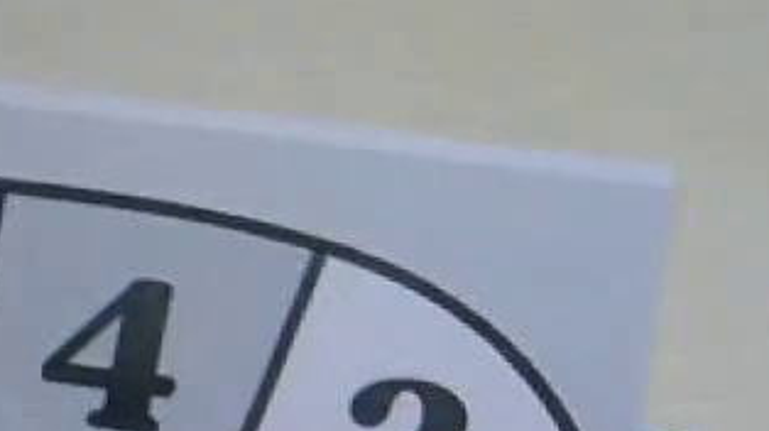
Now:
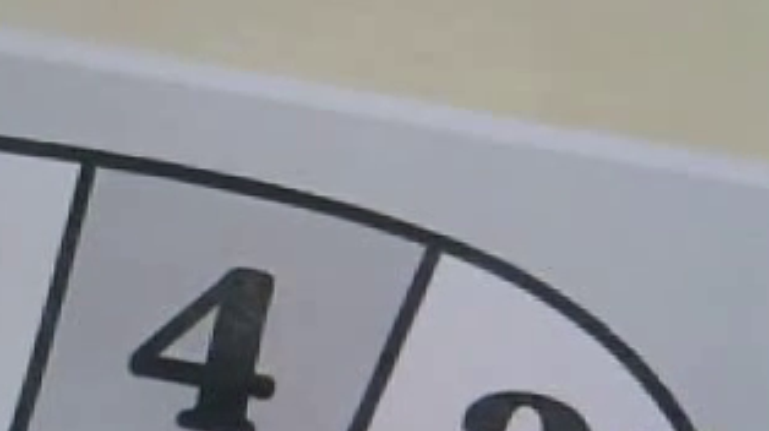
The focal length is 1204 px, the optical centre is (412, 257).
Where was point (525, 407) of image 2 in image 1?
[406, 392]
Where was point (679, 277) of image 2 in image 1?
[544, 267]
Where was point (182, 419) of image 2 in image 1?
[92, 419]
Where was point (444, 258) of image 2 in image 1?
[330, 261]
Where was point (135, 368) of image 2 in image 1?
[47, 375]
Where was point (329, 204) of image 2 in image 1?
[222, 216]
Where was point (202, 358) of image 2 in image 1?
[108, 363]
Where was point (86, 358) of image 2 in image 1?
[3, 369]
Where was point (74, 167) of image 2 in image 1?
out of view
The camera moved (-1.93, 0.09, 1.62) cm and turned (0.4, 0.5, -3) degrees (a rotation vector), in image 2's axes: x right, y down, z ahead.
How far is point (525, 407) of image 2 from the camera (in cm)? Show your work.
Same point in image 1: (406, 392)
Lens distortion: small
Corrected for the turn = (406, 392) rotated by (-0.4, -0.5, 3) degrees = (388, 400)
Disparity in x = 388 - 525 = -137 px
Pixels from centre = 388 - 412 = -24 px
Depth = (focal length * move right - pixels from centre * move ahead) / disparity = (1204 * (-1.93) - (-24) * 1.62) / (-137) = (-2323.72 - (-38.88)) / (-137) = -2284.84 / (-137) = 16.7 cm
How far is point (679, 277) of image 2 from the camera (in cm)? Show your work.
Same point in image 1: (544, 267)
Lens distortion: small
Corrected for the turn = (544, 267) rotated by (-0.4, -0.5, 3) degrees = (532, 282)
Disparity in x = 532 - 679 = -147 px
Pixels from centre = 532 - 412 = 120 px
Depth = (focal length * move right - pixels from centre * move ahead) / disparity = (1204 * (-1.93) - 120 * 1.62) / (-147) = (-2323.72 - 194.4) / (-147) = -2518.12 / (-147) = 17.1 cm
